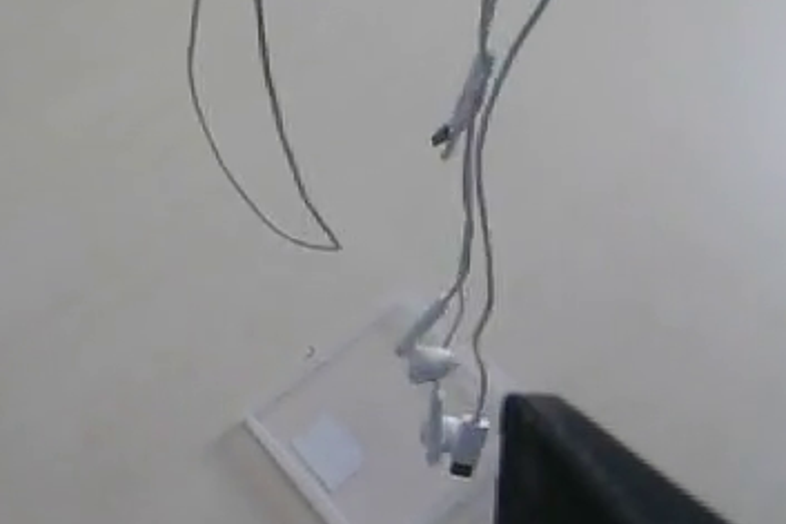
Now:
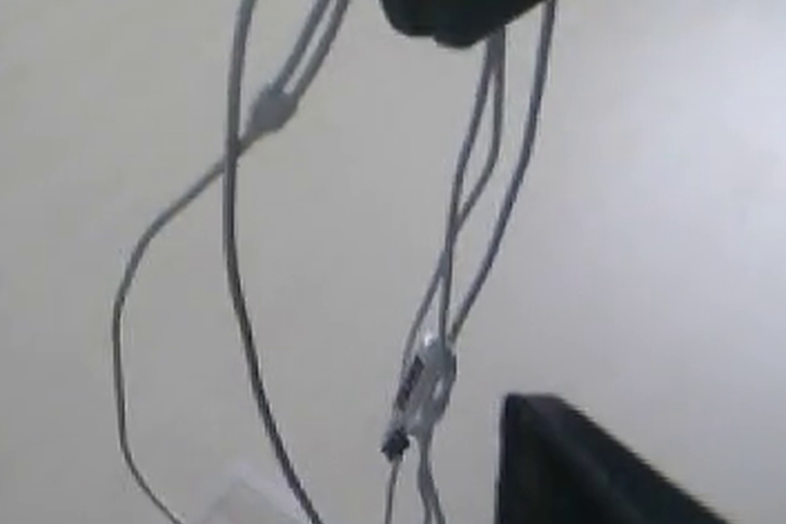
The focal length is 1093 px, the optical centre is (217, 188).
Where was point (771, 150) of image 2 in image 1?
out of view
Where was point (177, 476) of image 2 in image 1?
[340, 289]
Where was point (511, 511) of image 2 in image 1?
on the gripper
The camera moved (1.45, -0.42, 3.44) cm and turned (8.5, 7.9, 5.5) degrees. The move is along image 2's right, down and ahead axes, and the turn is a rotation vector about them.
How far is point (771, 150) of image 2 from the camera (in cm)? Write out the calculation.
In image 1: out of view, so can't triangulate
Depth by eye ≈ 68.4 cm
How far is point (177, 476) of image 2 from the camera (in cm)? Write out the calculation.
In image 1: (340, 289)
Lens distortion: small
With the camera's turn undone = (340, 289) rotated by (-8.5, -7.9, -5.5) degrees = (207, 449)
Parallax in x = 207 − 177 = 30 px
Pixels from centre = 207 − 217 = -10 px
Depth = (focal length × move right − pixels from centre × move ahead) / parallax = (1093 × 1.45 − (-10) × 3.44) / 30 = (1584.85 − (-34.4)) / 30 = 1619.25 / 30 = 54.0 cm
